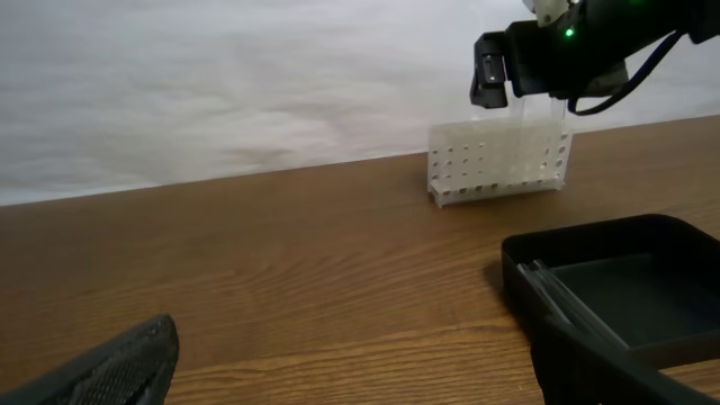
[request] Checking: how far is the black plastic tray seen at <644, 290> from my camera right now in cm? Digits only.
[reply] 32.5
